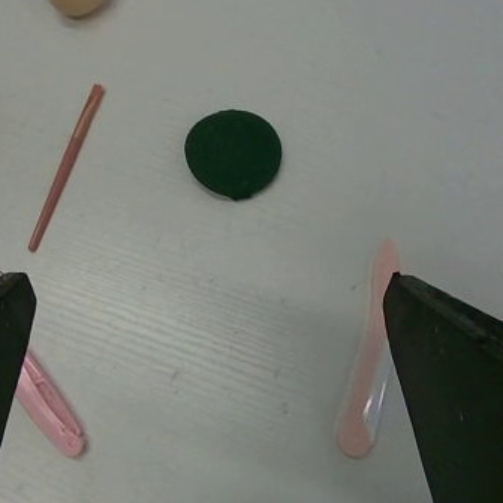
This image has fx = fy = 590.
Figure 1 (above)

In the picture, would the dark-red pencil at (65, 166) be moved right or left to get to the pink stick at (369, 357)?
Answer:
Right.
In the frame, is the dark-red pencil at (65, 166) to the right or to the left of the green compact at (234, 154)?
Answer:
Left.
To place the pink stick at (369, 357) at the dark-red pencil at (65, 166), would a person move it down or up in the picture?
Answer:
Up.
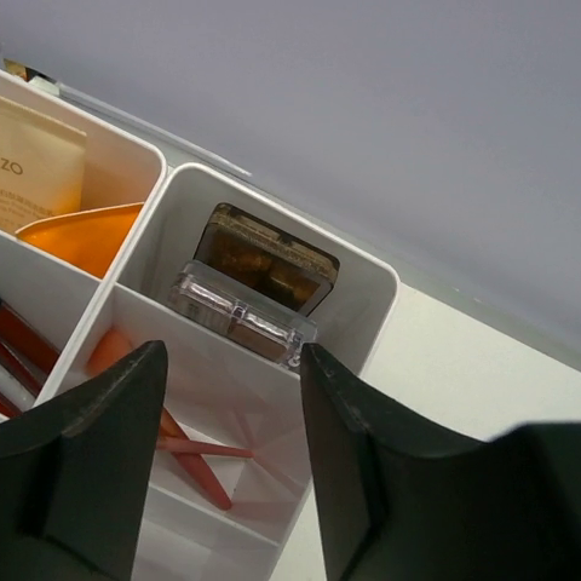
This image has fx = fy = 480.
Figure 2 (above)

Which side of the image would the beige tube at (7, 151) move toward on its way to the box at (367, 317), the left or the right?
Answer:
Right.
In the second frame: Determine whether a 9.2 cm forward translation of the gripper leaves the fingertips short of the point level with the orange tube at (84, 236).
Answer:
Nope.
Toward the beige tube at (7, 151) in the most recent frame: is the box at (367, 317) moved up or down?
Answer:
Up.
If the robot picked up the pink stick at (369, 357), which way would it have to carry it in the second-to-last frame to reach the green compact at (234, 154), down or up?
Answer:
Up.
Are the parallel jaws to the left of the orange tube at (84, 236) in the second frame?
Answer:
Nope.
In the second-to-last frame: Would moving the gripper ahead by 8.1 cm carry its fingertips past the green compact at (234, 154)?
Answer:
Nope.
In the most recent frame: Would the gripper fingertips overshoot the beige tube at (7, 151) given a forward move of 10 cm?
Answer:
Yep.
